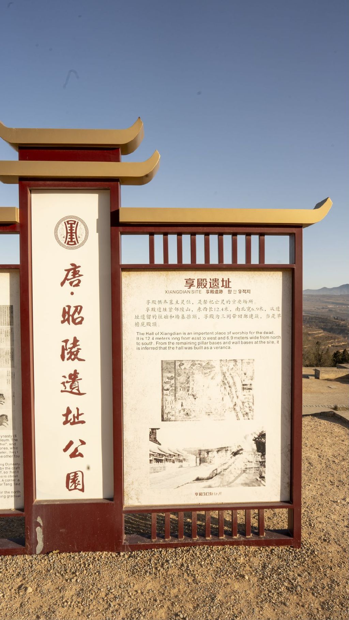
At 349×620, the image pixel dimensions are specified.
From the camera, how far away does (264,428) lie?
11.5ft

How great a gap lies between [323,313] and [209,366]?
3192 inches

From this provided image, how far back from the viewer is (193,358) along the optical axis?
345 cm

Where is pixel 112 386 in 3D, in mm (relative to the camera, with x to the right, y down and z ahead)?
(-673, 836, 3350)

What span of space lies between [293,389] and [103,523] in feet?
8.43

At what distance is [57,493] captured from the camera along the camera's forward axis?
11.2ft

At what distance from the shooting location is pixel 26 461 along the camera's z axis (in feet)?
11.0

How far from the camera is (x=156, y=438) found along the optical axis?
344 cm

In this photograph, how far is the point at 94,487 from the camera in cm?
343

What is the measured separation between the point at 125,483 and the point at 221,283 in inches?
97.2

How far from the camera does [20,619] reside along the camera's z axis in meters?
2.67

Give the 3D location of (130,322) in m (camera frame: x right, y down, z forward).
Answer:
(-0.49, 0.13, 3.41)

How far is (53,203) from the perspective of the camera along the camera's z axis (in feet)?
11.1

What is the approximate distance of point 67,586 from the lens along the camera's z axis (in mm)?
2977

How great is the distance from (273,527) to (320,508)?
2.97 ft

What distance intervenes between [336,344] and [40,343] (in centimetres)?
3696

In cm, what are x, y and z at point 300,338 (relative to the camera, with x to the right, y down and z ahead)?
(144, 32, 351)

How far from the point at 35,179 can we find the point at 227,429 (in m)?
3.47
